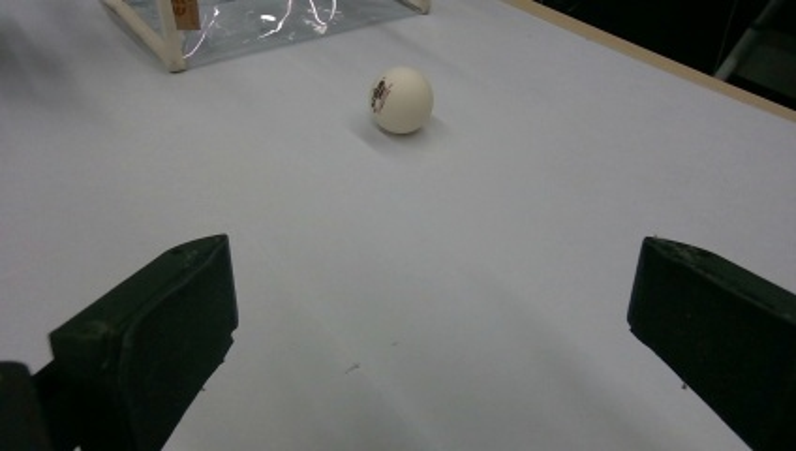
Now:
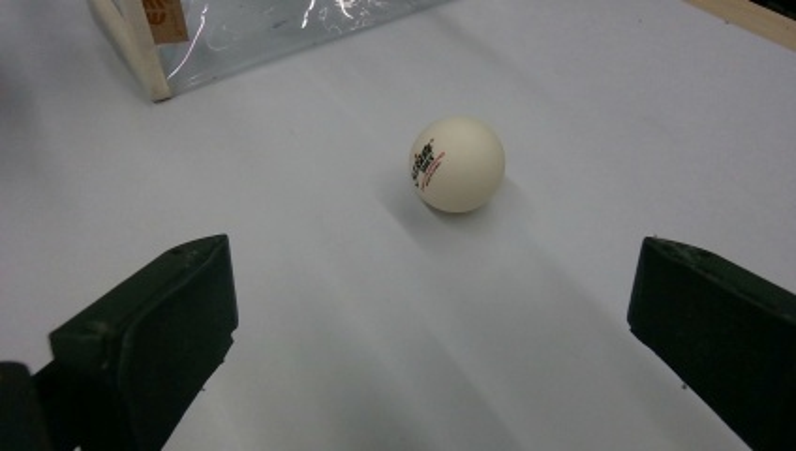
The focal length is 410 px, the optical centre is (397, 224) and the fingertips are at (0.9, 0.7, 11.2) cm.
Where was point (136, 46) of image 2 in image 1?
[156, 31]
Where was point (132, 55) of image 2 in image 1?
[150, 40]
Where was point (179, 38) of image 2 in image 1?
[192, 27]
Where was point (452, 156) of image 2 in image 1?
[397, 87]
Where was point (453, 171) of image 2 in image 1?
[398, 98]
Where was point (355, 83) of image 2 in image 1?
[327, 65]
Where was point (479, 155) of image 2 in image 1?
[415, 89]
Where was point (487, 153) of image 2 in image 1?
[420, 86]
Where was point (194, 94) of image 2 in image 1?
[203, 69]
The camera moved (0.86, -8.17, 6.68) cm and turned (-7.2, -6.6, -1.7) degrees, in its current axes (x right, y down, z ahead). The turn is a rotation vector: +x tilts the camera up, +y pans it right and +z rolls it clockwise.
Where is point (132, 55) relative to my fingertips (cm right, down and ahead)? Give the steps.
Same point in image 1: (150, 40)
Lens distortion: small
Corrected for the turn = (150, 40) rotated by (7.2, 6.6, 1.7) degrees = (203, -19)
Parallax in y = -19 - 55 = -74 px
Pixels from centre = -19 - 224 = -243 px
Depth = (focal length · move down - pixels from centre · move ahead) / parallax = (410 · (-8.17) - (-243) · 6.68) / (-74) = (-3349.7 - (-1623.24)) / (-74) = -1726.46 / (-74) = 23.3 cm
Right of the camera ≈ -15.2 cm
Down from the camera ≈ -9.8 cm
From the fingertips = (right, down, depth) - fingertips = (-15.2, -9.8, 23.3) - (0.9, 0.7, 11.2) = (-16.1, -10.5, 12.1) cm
Between the fingers? no
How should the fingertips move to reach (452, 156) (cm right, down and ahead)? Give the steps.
Same point in image 1: (397, 87)
Lens distortion: small
Corrected for the turn = (397, 87) rotated by (7.2, 6.6, 1.7) degrees = (451, 26)
Parallax in y = 26 - 156 = -130 px
Pixels from centre = 26 - 224 = -198 px
Depth = (focal length · move down - pixels from centre · move ahead) / parallax = (410 · (-8.17) - (-198) · 6.68) / (-130) = (-3349.7 - (-1322.64)) / (-130) = -2027.06 / (-130) = 15.6 cm
Right of the camera = (x - centre x) · depth / focal length = (452 - 397) · 15.6 / 410 = 2.1 cm
Down from the camera = (y - centre y) · depth / focal length = (156 - 224) · 15.6 / 410 = -2.6 cm
From the fingertips = (right, down, depth) - fingertips = (2.1, -2.6, 15.6) - (0.9, 0.7, 11.2) = (1.2, -3.3, 4.4) cm
Between the fingers? no
